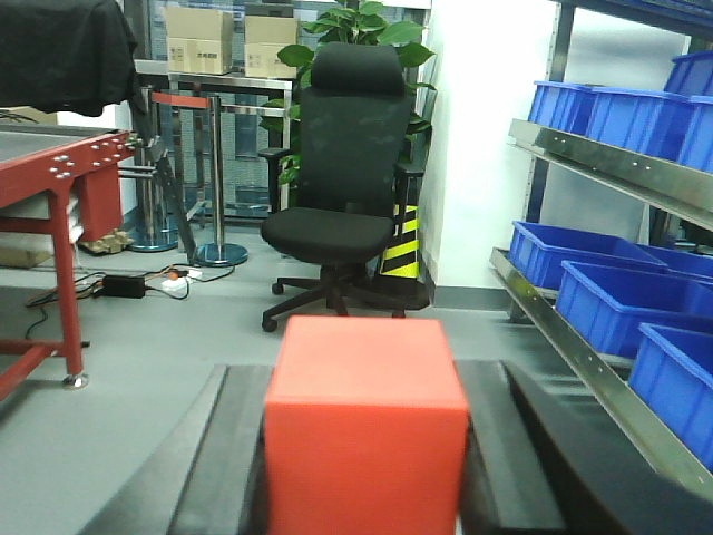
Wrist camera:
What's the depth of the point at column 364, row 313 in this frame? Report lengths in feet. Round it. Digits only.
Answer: 8
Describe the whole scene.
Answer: This looks like an indoor workspace with a grey floor and a black office chair near a white wall or pillar. Metal shelves with blue bins stand on the right, and a red-framed table stands on the left with cables on the floor behind it. An orange-red block is close to the camera, in front of dark gripper-like parts.
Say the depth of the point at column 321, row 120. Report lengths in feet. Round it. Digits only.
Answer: 8
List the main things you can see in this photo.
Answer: An orange-red block, an office chair, blue bins on metal shelves, a red-framed table, cardboard boxes, a leafy plant and some cables.
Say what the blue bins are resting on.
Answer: On metal shelves.
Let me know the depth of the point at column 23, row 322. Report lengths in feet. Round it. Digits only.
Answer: 7
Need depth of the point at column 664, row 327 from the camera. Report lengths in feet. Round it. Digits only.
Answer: 4
